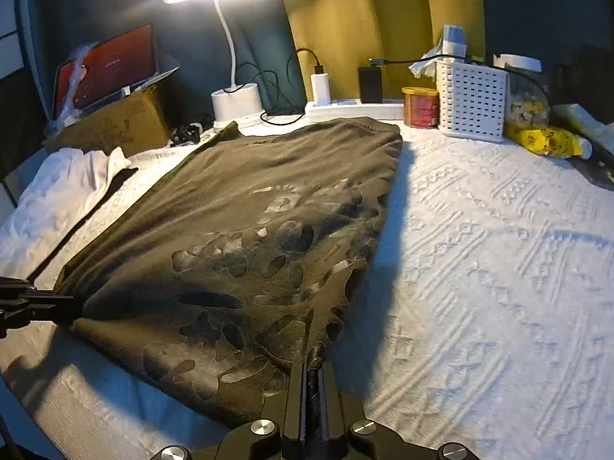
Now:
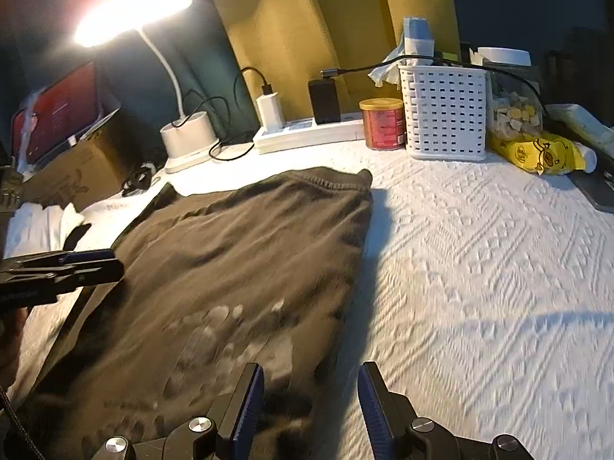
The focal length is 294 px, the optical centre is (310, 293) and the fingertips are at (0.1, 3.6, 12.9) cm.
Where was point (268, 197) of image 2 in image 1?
[326, 132]
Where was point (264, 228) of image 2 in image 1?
[325, 149]
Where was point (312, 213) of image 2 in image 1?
[360, 143]
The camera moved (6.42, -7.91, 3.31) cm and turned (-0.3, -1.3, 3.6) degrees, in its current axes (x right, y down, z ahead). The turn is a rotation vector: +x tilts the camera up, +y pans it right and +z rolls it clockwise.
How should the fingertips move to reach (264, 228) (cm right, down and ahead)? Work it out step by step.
In image 1: (325, 149)
Lens distortion: significant, but it mostly cancels in the depth
With the camera's turn undone = (325, 149) rotated by (0.3, 1.3, -3.6) degrees = (323, 146)
Disparity in y = 146 - 228 = -82 px
Pixels from centre = 146 - 293 = -147 px
Depth = (focal length * move down - pixels from centre * move ahead) / disparity = (294 * (-7.91) - (-147) * 3.31) / (-82) = (-2325.54 - (-486.57)) / (-82) = -1838.97 / (-82) = 22.4 cm
Right of the camera: about -3.6 cm
Down from the camera: about -5.1 cm
From the fingertips = (right, down, depth) - fingertips = (-3.6, -5.1, 22.4) - (0.1, 3.6, 12.9) = (-3.7, -8.7, 9.5) cm
Would closing now pinch that exact spot? no
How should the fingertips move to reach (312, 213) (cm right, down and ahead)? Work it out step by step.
In image 1: (360, 143)
Lens distortion: too large to triangulate
Depth: about 22.7 cm
Right of the camera = (x - centre x) * depth / focal length = (312 - 310) * 22.7 / 294 = 0.2 cm
Down from the camera = (y - centre y) * depth / focal length = (213 - 293) * 22.7 / 294 = -6.2 cm
From the fingertips = (right, down, depth) - fingertips = (0.2, -6.2, 22.7) - (0.1, 3.6, 12.9) = (0.1, -9.8, 9.8) cm
Would closing now pinch that exact spot? no
